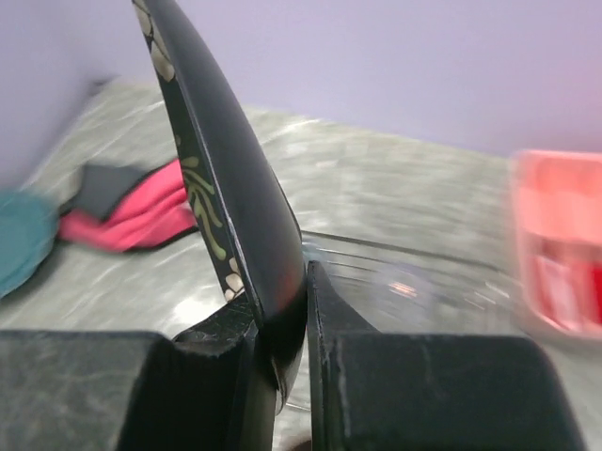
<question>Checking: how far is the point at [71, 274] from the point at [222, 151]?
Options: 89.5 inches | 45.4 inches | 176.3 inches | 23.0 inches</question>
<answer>23.0 inches</answer>
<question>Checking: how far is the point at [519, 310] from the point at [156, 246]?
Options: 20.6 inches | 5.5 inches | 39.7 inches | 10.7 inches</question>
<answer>20.6 inches</answer>
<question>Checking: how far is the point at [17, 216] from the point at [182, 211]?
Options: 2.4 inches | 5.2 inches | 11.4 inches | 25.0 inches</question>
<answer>11.4 inches</answer>
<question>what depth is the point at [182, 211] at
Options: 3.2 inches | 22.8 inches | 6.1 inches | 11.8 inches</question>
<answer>22.8 inches</answer>
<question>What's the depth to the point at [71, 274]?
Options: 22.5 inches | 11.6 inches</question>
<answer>22.5 inches</answer>
